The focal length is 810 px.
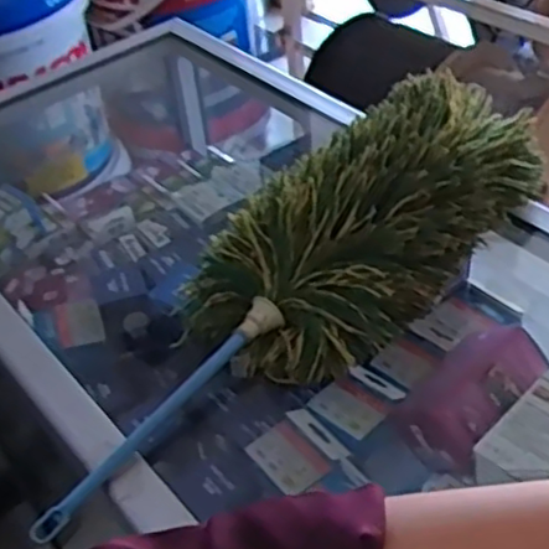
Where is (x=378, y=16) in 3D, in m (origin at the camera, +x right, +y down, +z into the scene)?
(0.216, -0.533, 1.704)

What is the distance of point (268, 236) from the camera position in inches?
21.92

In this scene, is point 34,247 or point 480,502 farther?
point 34,247

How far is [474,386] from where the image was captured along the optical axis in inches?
23.50

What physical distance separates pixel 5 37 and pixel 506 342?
0.938 m

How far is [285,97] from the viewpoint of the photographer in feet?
4.275

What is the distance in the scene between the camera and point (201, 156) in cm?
101.4

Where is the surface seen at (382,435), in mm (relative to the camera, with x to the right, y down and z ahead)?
(83, 125, 624)

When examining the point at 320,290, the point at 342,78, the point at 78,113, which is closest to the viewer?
the point at 320,290

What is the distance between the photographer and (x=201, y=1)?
51.59 inches

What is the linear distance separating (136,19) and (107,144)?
198 mm

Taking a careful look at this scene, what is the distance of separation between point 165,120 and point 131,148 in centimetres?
7.5

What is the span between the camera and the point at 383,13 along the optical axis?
1.724 meters

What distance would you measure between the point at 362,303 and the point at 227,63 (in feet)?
2.134

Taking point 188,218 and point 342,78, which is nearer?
point 188,218

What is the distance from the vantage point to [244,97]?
1.413 m

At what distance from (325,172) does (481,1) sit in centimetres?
99.2

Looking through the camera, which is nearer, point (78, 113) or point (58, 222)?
point (58, 222)

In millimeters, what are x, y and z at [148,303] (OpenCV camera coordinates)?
(-113, 26, 725)

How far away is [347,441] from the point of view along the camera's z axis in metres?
0.627

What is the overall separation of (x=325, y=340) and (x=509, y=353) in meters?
0.173

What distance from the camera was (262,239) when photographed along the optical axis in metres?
0.560

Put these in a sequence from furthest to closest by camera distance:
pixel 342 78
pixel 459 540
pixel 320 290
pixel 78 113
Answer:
1. pixel 342 78
2. pixel 78 113
3. pixel 320 290
4. pixel 459 540
